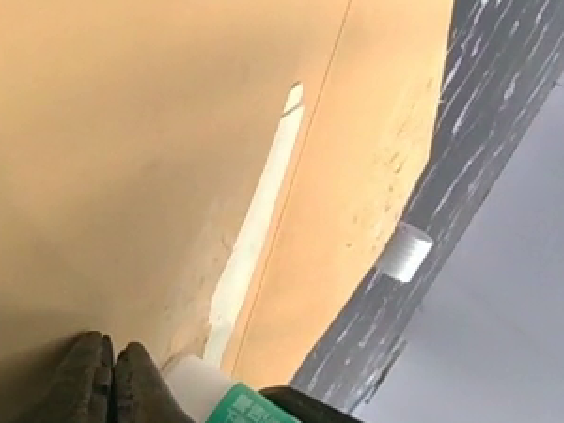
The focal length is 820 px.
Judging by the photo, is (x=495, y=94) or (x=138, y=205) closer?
(x=138, y=205)

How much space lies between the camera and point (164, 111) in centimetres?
12.2

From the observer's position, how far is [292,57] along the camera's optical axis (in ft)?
0.505

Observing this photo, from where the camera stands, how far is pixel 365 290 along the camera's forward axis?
42.7 centimetres

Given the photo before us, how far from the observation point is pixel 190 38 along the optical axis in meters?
0.117

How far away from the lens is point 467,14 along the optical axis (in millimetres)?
275

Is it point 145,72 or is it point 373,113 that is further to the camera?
point 373,113

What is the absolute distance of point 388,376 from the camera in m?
0.878

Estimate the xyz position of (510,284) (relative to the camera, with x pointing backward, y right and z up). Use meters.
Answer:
(-0.793, 0.203, -0.068)

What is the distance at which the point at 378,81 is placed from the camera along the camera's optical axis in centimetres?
21.5

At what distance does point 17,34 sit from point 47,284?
0.045 m

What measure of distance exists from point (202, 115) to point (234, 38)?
0.044ft

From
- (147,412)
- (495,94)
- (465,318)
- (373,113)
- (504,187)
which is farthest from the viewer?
(465,318)

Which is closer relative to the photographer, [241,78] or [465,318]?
[241,78]

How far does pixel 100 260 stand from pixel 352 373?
0.499 metres

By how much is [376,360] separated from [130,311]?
1.945ft

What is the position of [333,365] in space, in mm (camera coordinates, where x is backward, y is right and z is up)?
(-492, 29, -92)

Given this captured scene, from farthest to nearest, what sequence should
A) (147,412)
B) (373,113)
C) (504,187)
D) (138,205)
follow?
(504,187), (373,113), (138,205), (147,412)

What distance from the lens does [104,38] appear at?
0.098 metres

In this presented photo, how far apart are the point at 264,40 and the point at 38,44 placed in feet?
0.192

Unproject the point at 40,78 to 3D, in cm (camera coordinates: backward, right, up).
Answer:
(-9.1, -2.8, 1.5)

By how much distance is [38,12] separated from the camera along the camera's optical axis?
0.277 ft

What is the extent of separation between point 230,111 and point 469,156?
361mm
